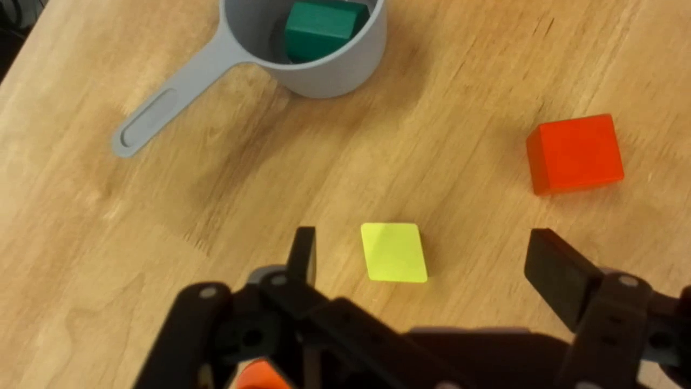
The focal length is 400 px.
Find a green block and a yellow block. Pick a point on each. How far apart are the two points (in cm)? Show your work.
Green block: pixel (325, 23), depth ≈ 20.8 cm
Yellow block: pixel (394, 257), depth ≈ 19.2 cm
Gap across the image ≈ 12.5 cm
Depth gap = 20.8 − 19.2 = 1.6 cm
Distance = √(gap across the image² + depth gap²) = √(12.5² + 1.6²) = 12.6 cm
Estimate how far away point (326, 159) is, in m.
0.24
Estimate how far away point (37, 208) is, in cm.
28.1
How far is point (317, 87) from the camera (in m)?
0.22
